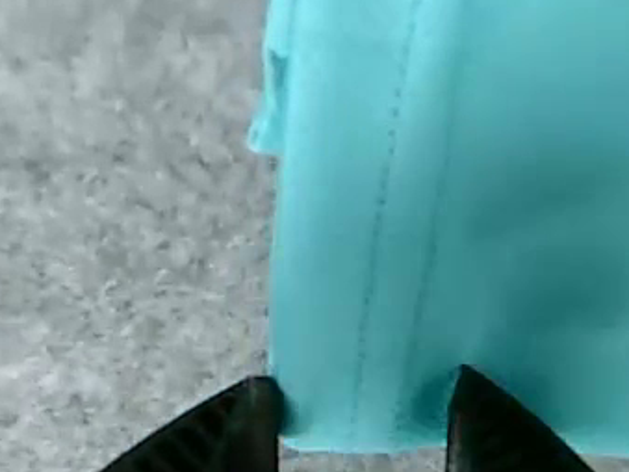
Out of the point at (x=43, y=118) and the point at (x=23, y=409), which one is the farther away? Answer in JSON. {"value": "point at (x=23, y=409)"}
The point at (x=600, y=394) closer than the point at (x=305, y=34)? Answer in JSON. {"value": false}
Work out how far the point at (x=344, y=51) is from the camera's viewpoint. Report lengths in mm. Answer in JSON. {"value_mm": 102}
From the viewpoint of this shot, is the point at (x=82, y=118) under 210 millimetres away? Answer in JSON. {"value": true}
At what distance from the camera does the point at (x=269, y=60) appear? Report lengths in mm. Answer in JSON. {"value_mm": 108}
